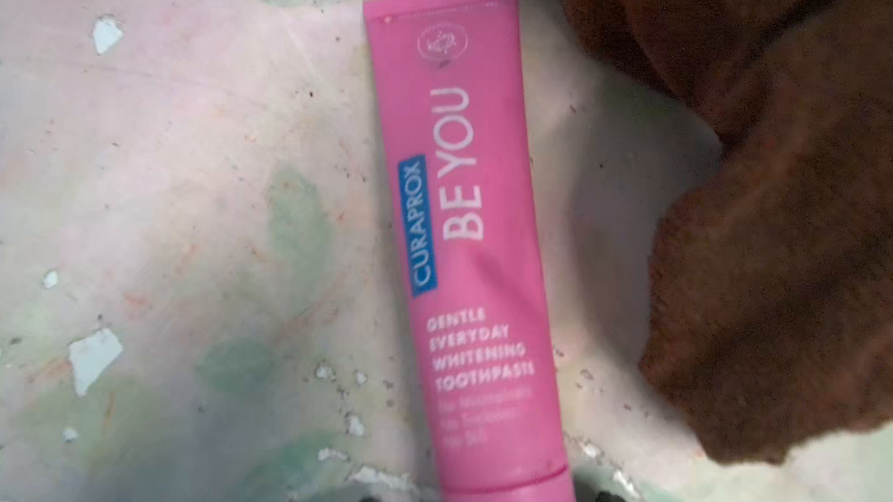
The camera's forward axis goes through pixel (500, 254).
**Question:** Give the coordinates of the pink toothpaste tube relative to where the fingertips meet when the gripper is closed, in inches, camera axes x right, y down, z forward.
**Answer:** [-0.5, -4.4, 0.4]

